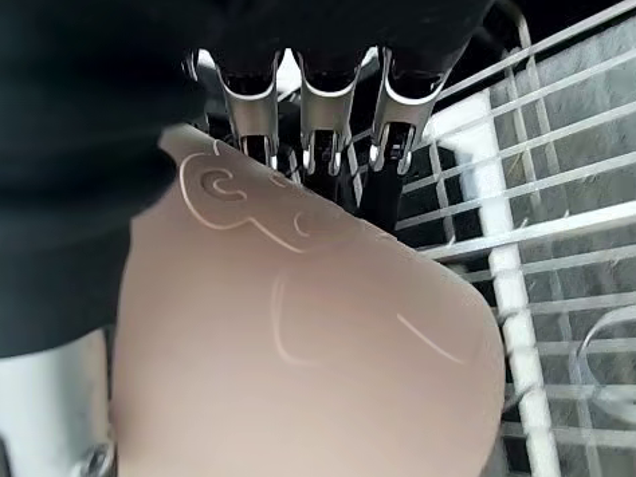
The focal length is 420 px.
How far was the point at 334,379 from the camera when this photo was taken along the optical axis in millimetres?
102

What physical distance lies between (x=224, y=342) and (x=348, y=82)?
0.078m

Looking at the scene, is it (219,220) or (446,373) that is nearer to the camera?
(219,220)

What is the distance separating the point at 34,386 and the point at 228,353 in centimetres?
3.9

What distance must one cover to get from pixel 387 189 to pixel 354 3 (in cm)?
8.4

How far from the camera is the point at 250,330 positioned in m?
0.095

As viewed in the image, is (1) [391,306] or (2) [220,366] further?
(1) [391,306]

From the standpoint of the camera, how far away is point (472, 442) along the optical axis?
0.398 feet

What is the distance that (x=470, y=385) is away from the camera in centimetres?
12.1

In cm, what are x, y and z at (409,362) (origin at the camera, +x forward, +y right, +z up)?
(11.2, 2.4, -3.3)

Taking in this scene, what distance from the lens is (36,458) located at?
0.215ft

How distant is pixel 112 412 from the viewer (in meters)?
0.087

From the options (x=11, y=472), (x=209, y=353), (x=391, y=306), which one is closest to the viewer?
(x=11, y=472)

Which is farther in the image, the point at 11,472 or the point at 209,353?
the point at 209,353

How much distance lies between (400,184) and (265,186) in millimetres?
60

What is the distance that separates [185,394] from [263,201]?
4.8 cm

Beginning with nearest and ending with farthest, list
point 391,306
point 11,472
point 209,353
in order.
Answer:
point 11,472 → point 209,353 → point 391,306

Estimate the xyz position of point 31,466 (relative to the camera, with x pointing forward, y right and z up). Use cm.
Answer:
(6.6, -4.6, -3.7)

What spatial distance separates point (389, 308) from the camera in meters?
0.113

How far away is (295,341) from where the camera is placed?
0.324 ft

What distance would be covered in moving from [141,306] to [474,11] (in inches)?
3.32

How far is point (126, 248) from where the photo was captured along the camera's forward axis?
68mm

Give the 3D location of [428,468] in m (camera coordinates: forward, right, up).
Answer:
(0.115, 0.029, -0.061)
